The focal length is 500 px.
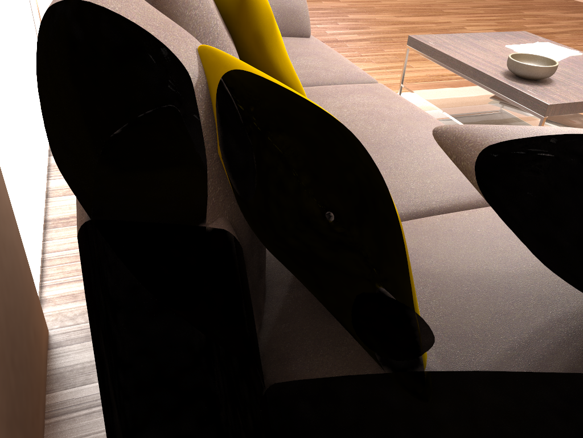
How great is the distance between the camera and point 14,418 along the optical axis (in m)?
1.08

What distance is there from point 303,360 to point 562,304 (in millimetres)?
536

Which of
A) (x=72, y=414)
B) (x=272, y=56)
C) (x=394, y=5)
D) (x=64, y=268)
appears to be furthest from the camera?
(x=394, y=5)

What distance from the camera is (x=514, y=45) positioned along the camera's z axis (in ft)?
9.33

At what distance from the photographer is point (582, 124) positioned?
266 centimetres

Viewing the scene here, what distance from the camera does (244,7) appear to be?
1558mm

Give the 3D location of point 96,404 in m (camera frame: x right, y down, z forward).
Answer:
(-0.55, 0.52, 1.43)

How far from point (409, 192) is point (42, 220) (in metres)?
1.53

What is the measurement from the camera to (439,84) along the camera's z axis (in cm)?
314

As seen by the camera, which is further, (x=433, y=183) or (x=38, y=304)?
(x=38, y=304)

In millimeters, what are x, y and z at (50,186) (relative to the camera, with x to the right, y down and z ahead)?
(-1139, -155, 2385)

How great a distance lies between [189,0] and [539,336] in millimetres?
1136

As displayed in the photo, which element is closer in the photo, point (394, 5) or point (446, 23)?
point (446, 23)

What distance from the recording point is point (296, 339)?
94 cm

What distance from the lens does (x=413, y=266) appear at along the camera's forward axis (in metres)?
1.11

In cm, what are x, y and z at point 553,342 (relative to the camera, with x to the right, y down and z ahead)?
(48, 22, 92)

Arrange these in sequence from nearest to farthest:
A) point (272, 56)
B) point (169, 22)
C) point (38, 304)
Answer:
point (169, 22) < point (38, 304) < point (272, 56)

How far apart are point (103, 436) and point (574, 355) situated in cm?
115

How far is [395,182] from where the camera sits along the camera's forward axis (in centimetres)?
144

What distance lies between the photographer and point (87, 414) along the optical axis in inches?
55.1

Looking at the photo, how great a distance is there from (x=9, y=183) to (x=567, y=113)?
7.09ft

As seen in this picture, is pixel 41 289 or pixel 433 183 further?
pixel 41 289

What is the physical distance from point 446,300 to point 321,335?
268mm
